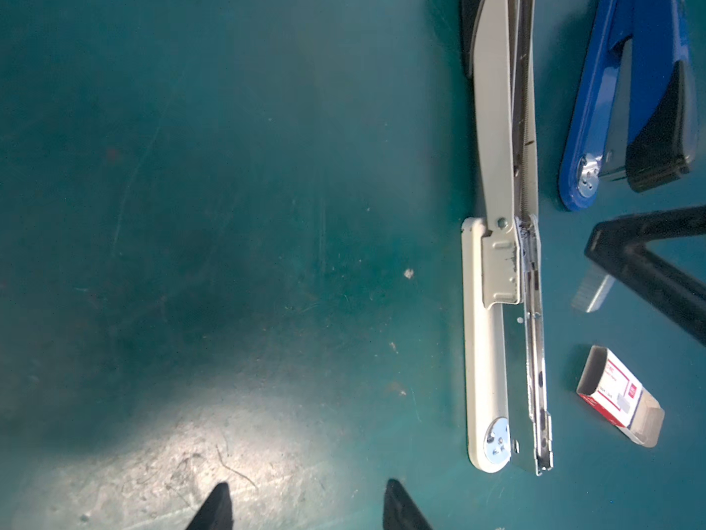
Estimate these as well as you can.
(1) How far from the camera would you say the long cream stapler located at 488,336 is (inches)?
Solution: About 8.3 inches
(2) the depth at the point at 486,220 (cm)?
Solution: About 20.8 centimetres
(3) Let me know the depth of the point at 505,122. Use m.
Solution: About 0.197 metres
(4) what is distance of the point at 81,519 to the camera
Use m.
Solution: About 0.104 metres
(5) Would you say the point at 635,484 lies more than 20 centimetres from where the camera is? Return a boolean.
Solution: True
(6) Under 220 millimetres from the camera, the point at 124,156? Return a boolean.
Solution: True
